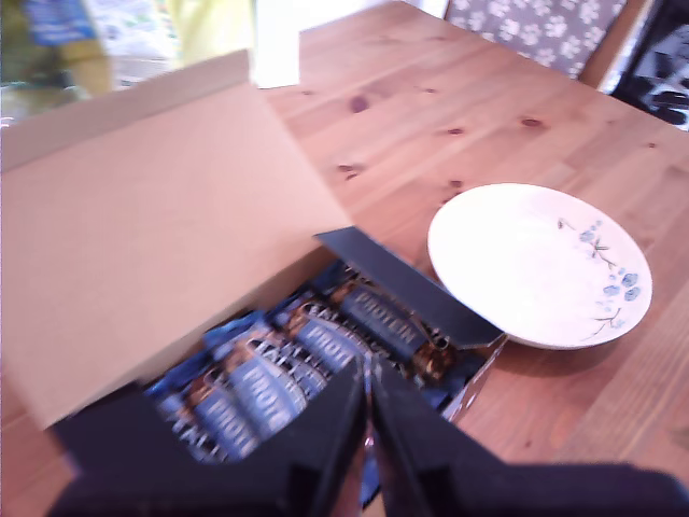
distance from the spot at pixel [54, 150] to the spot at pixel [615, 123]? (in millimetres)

658 mm

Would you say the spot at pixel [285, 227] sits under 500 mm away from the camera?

Yes

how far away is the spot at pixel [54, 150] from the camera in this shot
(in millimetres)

300 mm

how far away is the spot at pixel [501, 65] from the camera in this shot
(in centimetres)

75.6 cm

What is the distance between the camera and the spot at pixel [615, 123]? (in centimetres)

66.0 cm

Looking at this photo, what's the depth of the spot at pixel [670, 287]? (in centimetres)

46.9 cm

